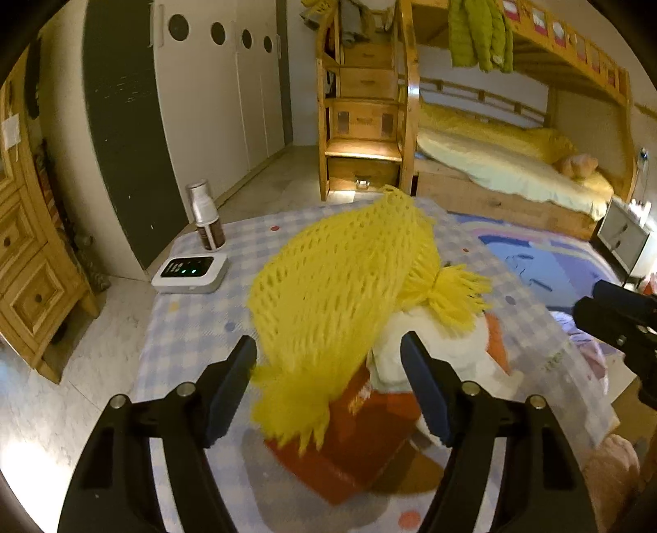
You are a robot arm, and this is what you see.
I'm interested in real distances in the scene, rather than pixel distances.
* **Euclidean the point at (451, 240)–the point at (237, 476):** 14.1 inches
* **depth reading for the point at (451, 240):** 12.7 inches
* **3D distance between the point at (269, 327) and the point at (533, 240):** 60.1 inches
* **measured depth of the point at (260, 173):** 71.6 inches
